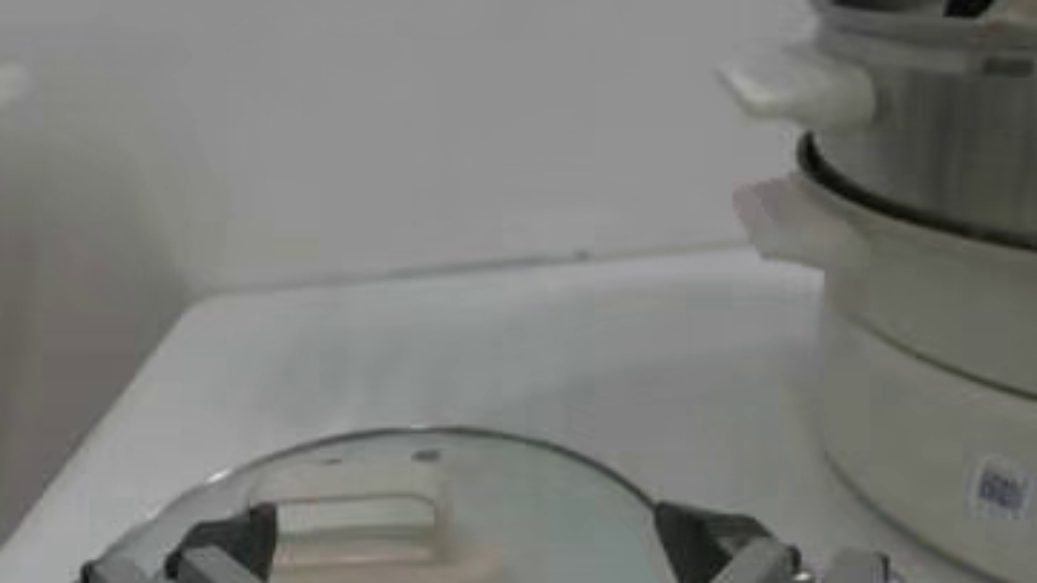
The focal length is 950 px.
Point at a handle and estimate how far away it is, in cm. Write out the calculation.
Pixel: (797, 87)
Edges: (728, 87), (874, 87)
Apparent size = 874 - 728 = 146 px
True size: about 5.5 cm
Depth = focal length * true size / apparent size = 950 * 5.5 / 146 = 35.8 cm
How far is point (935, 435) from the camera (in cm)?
36.2
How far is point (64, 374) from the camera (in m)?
0.838
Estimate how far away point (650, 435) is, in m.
0.503
